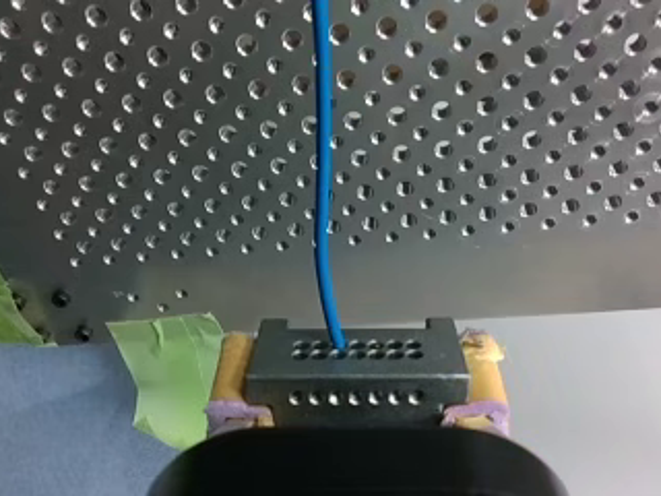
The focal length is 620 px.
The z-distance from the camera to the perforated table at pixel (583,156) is 0.288 meters.
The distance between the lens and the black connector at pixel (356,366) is 0.105 meters.
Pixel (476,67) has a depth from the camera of 0.265 meters.
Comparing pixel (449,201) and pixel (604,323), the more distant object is pixel (604,323).
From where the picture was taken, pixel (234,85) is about 0.281 meters away.
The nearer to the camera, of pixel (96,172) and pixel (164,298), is pixel (96,172).
